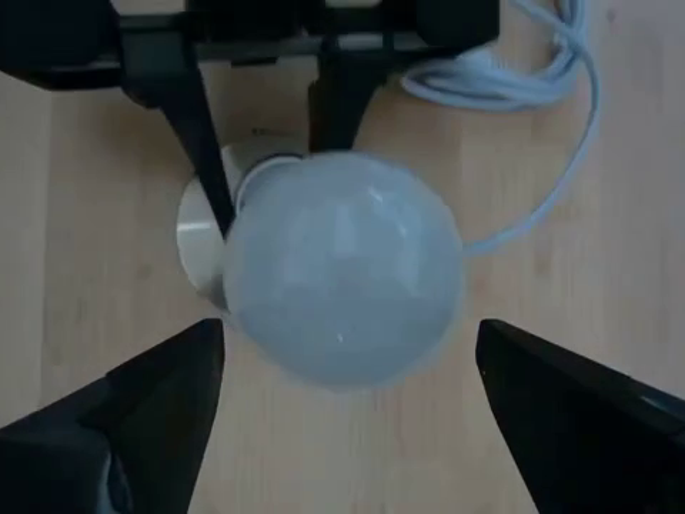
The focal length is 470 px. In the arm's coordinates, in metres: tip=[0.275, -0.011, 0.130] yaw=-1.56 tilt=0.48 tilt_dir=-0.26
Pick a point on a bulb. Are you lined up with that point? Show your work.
Bulb: pixel (344, 271)
Spot straight below the gripper: (351, 338)
Error right in the picture ≈ -0.003 m
Error up in the picture ≈ 0.015 m
Picture right, in the arm's axes = (cos(yaw), sin(yaw)) = (cos(-1.56), sin(-1.56)) = (0.011, -1.000)
Picture up, in the arm's axes = (-sin(yaw), cos(yaw)) = (1.000, 0.011)
Move = error right × picture right + error up × picture up = -0.003 × (0.011, -1.000) + 0.015 × (1.000, 0.011) = (0.015, 0.003) m
Goal = tip + move = (0.275, -0.011) + (0.015, 0.003) = (0.290, -0.008) m
Length of the move = √(0.015² + 0.003²) = 0.015 m
Lined up (within 0.02 m)? 0.015 < 0.02, so yes
